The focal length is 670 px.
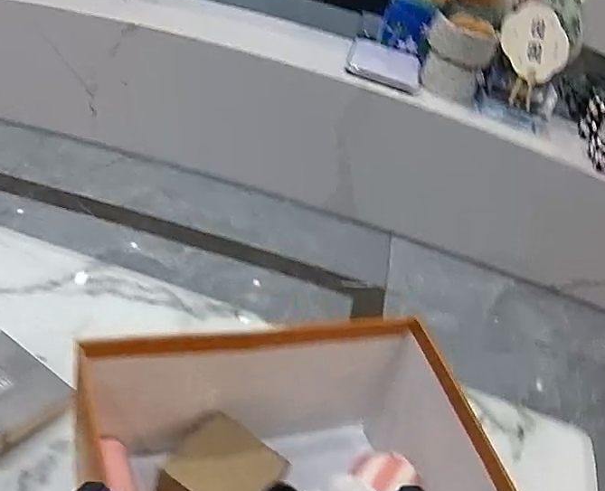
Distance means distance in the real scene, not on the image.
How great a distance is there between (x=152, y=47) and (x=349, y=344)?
3.442 feet

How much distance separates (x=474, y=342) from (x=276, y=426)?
0.881 m

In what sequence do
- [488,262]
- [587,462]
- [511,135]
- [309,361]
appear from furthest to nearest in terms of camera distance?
[488,262] → [511,135] → [587,462] → [309,361]

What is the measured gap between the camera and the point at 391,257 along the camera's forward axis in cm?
139.7

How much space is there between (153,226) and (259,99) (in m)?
0.328

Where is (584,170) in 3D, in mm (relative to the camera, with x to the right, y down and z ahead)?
(575, -166, 1302)

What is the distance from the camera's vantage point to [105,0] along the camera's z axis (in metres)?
1.355

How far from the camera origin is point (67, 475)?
1.297 ft

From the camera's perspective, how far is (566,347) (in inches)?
52.14

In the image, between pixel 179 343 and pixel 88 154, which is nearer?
pixel 179 343

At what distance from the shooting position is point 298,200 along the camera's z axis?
1.453 metres

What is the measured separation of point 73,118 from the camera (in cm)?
141.5

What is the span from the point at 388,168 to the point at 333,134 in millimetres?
132

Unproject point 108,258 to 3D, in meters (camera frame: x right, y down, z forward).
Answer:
(-0.344, 0.018, 1.181)

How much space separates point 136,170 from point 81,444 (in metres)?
1.124

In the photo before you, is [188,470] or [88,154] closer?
[188,470]

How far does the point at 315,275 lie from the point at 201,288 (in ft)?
0.746

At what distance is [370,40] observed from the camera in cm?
147.3

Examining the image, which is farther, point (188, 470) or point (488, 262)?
point (488, 262)

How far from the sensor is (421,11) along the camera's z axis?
1401mm

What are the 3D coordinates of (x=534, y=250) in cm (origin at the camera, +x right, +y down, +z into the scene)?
(50.3, 0.2, 142.1)

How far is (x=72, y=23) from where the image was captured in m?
1.294

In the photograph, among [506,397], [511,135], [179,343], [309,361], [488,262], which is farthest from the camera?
[488,262]
